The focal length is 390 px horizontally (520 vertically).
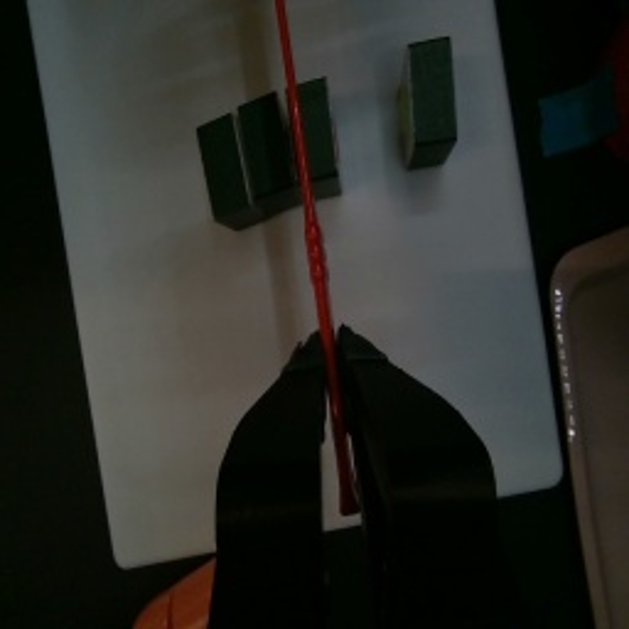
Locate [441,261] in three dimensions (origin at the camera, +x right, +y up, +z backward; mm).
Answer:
(70, 23, -215)

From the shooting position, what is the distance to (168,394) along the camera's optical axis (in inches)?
9.34

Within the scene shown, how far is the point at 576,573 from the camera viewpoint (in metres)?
0.210

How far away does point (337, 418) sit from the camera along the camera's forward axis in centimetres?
11.3

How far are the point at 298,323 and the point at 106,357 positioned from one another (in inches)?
4.88

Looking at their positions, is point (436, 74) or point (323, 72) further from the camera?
point (323, 72)

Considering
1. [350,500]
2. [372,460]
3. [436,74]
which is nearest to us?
[372,460]

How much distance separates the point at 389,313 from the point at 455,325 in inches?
1.46

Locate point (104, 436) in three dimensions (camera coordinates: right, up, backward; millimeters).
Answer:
(-136, -58, -243)

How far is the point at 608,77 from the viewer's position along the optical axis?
19.6 cm

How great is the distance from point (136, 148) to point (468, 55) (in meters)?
0.197

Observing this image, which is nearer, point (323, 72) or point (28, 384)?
point (323, 72)

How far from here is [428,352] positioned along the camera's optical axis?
0.218m

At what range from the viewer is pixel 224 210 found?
0.626ft

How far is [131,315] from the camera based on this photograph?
0.238 m

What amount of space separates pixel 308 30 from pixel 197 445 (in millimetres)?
195

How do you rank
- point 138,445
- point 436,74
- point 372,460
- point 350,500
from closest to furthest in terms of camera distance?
point 372,460, point 350,500, point 436,74, point 138,445

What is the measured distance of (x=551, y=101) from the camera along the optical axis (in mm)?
207

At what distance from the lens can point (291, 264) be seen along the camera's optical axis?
0.226 m

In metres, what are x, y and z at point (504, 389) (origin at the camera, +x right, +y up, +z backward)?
(0.104, -0.031, -0.212)

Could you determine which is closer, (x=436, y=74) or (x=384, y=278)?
(x=436, y=74)

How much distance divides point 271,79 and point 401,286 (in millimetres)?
117
